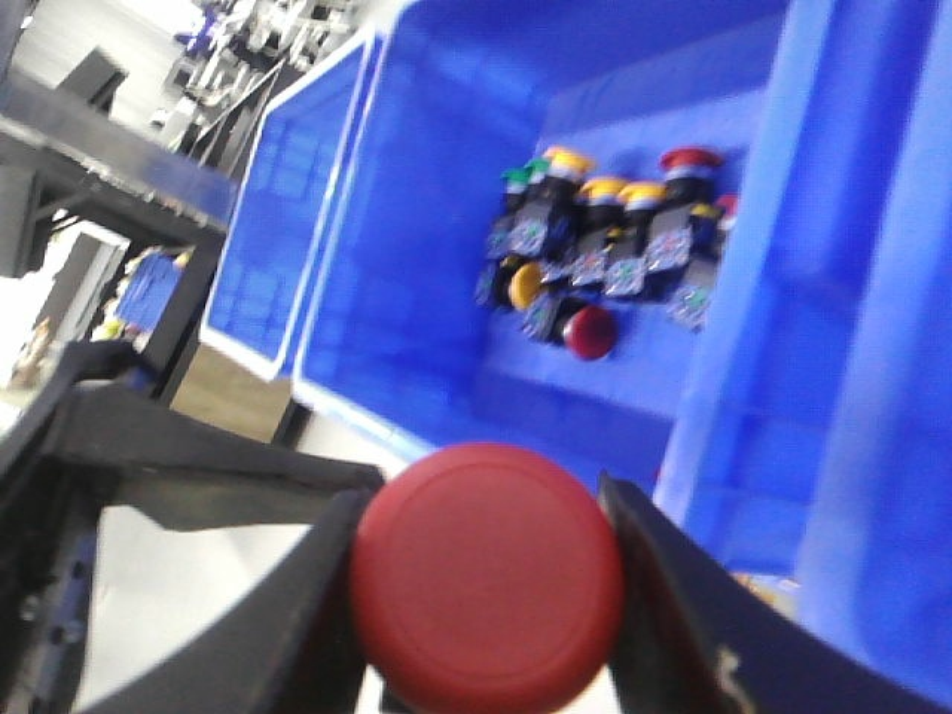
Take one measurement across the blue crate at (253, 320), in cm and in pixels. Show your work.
True size: about 32.8 cm
Edges: (241, 363), (326, 64)
Apparent size = sqrt((326 - 241)^2 + (363 - 64)^2) = 311 px
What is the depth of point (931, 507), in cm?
18.5
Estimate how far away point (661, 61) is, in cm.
54.1
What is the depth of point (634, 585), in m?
0.092
